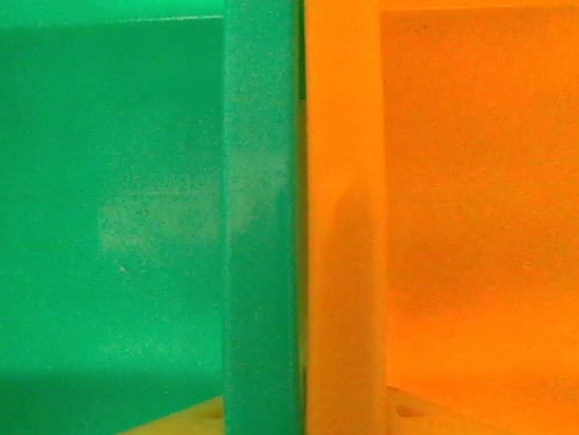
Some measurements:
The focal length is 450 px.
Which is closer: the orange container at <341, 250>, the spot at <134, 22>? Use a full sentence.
Comparing the orange container at <341, 250> and the spot at <134, 22>, the smaller distance from the camera belongs to the orange container at <341, 250>.
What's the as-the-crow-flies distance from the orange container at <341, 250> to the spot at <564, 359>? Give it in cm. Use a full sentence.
The vector from the orange container at <341, 250> to the spot at <564, 359> has a length of 10.0 centimeters.
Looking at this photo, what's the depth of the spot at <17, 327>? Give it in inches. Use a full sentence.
Along the camera's viewing axis, the spot at <17, 327> is 5.5 inches out.
